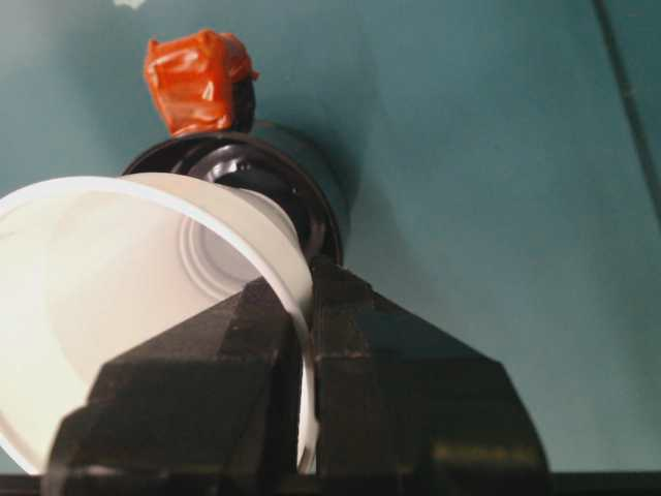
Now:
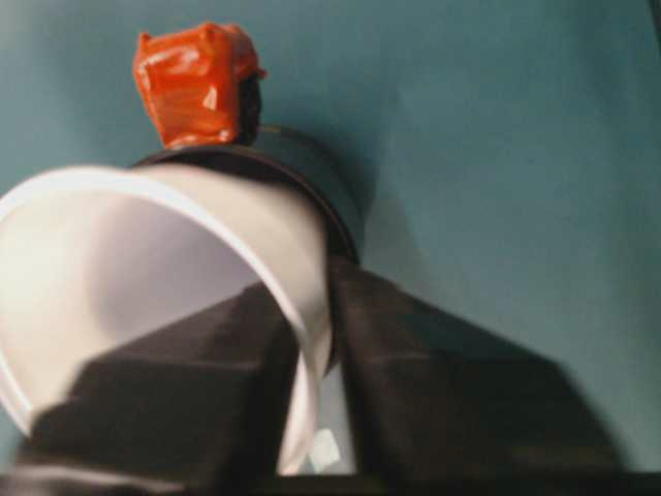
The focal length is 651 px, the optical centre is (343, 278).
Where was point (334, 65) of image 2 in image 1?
[321, 67]
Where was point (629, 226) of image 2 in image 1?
[590, 208]
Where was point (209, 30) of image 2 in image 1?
[206, 35]
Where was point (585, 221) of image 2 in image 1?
[550, 204]
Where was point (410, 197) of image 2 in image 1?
[391, 184]
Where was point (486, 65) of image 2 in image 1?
[456, 65]
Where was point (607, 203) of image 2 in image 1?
[570, 187]
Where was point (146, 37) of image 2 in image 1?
[154, 43]
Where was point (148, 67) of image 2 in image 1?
[156, 67]
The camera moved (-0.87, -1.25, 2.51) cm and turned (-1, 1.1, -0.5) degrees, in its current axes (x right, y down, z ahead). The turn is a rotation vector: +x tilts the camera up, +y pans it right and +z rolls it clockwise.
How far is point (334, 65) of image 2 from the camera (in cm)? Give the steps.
Match in image 1: (321, 67)
Lens distortion: small
Corrected for the turn = (321, 67) rotated by (1, -1.1, 0.5) degrees = (310, 54)
Disparity in x = 310 − 334 = -24 px
Pixels from centre = 310 − 343 = -33 px
Depth = (focal length × move right − pixels from centre × move ahead) ÷ disparity = (651 × (-0.87) − (-33) × 2.51) ÷ (-24) = (-566.37 − (-82.83)) ÷ (-24) = -483.54 ÷ (-24) = 20.1 cm
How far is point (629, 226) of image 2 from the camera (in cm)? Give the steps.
Match in image 1: (590, 208)
Lens distortion: small
Corrected for the turn = (590, 208) rotated by (1, -1.1, 0.5) degrees = (577, 199)
Disparity in x = 577 − 629 = -52 px
Pixels from centre = 577 − 343 = 234 px
Depth = (focal length × move right − pixels from centre × move ahead) ÷ disparity = (651 × (-0.87) − 234 × 2.51) ÷ (-52) = (-566.37 − 587.34) ÷ (-52) = -1153.71 ÷ (-52) = 22.2 cm
